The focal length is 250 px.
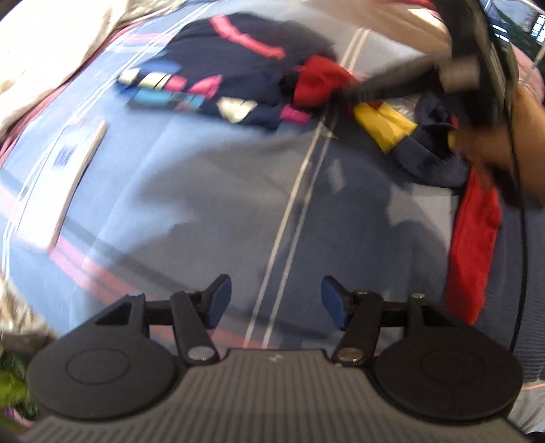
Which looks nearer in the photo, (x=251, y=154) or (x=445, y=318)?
(x=445, y=318)

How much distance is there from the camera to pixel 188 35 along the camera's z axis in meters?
0.297

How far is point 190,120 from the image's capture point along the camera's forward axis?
242 millimetres

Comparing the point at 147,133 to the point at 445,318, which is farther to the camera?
the point at 147,133

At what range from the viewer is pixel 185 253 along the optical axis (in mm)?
197

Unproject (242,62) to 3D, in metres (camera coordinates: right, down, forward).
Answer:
(-0.037, -0.186, 0.256)

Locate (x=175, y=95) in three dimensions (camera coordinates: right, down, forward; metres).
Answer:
(-0.103, -0.130, 0.228)

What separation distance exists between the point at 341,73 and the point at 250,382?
0.935 ft

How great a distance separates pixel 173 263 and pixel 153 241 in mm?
27

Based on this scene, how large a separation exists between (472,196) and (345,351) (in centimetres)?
27.3

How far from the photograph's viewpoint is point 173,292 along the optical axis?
0.607 ft

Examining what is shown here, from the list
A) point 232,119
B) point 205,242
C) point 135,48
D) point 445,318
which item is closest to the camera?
point 445,318

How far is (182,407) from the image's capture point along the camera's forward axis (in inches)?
1.60

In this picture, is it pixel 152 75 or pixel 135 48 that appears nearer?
pixel 152 75

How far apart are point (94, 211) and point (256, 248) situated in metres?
0.162

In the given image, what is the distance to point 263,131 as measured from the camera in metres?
0.244

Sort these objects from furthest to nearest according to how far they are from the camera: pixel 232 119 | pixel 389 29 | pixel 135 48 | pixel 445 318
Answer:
pixel 389 29 > pixel 135 48 > pixel 232 119 > pixel 445 318

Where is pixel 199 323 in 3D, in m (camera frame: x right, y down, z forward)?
(-0.024, 0.034, 0.076)

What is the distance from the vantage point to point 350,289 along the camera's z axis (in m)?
0.199

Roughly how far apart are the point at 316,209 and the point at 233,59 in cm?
20.4

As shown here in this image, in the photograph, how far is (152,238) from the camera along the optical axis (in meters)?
0.198

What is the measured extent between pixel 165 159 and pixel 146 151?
2.6cm

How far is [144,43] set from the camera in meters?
0.300
